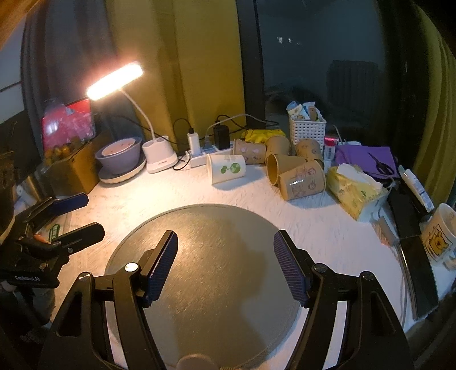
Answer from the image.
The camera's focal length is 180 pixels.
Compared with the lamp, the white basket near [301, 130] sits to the right in the photo.
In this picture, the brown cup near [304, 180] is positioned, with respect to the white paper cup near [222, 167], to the right.
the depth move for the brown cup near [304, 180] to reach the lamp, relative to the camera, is farther
